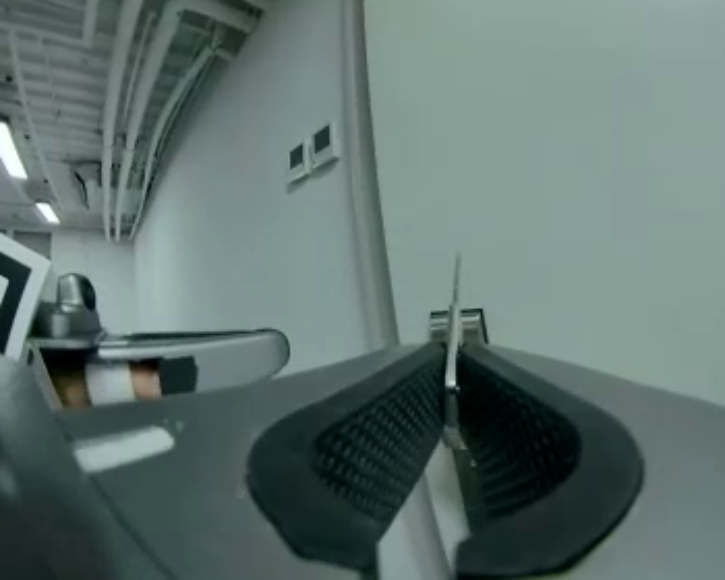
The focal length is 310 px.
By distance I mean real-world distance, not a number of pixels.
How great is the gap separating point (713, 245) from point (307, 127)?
0.75 m

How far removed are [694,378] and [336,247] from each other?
574 millimetres

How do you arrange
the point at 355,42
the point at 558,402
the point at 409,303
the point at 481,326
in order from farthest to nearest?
1. the point at 355,42
2. the point at 409,303
3. the point at 481,326
4. the point at 558,402

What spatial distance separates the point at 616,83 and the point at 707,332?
25.4 centimetres

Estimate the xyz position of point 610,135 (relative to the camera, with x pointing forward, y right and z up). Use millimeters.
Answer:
(203, 225, 133)

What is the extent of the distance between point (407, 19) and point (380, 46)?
0.06 meters

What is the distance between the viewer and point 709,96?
126 millimetres

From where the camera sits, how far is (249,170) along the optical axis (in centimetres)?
92.8

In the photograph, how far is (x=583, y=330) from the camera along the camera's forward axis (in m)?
0.26

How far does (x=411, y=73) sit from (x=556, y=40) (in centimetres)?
19.9

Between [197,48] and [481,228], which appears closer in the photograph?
[481,228]

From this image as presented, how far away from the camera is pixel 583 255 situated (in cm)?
24.6

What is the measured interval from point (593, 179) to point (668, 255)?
10.1 cm

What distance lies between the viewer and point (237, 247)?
103.0 centimetres

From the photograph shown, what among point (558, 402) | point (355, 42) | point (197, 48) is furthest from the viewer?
point (197, 48)

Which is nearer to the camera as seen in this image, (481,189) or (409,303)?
(481,189)

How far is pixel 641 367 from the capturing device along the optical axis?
0.22m

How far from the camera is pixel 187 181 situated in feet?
5.15

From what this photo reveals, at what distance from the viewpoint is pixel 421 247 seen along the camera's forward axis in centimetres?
37.6

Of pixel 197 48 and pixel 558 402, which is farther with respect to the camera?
pixel 197 48

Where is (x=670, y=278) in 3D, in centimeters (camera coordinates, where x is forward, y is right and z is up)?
(19.3, 26.0, -0.9)

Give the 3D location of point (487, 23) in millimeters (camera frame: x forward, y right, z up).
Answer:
(261, 133, 313)

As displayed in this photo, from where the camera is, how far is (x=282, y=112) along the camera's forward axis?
29.91 inches
